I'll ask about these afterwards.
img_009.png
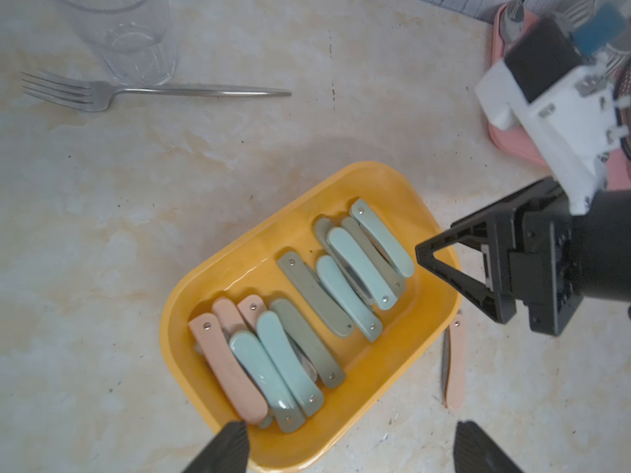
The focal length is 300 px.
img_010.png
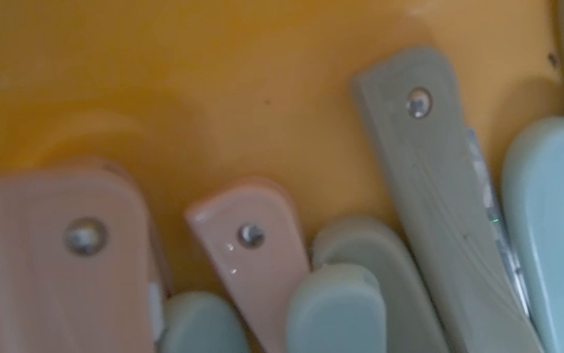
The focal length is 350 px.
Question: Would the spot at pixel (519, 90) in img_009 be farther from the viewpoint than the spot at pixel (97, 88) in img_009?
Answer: no

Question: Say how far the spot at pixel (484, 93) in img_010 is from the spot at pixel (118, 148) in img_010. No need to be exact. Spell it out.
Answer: eight centimetres

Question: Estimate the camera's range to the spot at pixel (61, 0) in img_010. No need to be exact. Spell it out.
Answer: eight centimetres

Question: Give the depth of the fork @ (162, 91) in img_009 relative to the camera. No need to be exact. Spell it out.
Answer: thirty-one centimetres

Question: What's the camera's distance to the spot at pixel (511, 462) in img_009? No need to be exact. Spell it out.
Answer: seven centimetres

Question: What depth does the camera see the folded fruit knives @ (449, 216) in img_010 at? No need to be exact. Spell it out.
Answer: seven centimetres

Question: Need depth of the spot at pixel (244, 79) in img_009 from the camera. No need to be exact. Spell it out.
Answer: thirty-four centimetres

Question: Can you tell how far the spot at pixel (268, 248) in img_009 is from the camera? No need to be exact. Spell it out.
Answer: thirty centimetres

